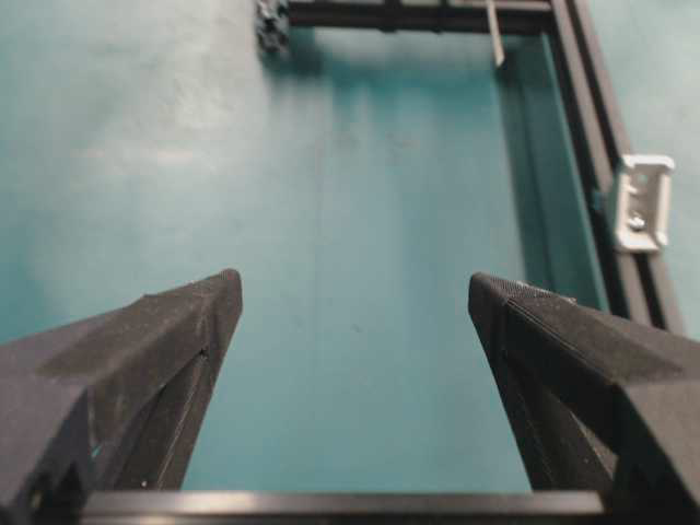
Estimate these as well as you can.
estimated depth of the spot at (x=424, y=140)	0.37 m
the spot at (x=424, y=140) to the spot at (x=405, y=393) straight line	0.15 m
the spot at (x=123, y=255) distance to camera	0.32 m
the spot at (x=601, y=104)/the spot at (x=479, y=299) closer to camera	the spot at (x=479, y=299)
camera-to-spot at (x=405, y=393) distance	0.28 m
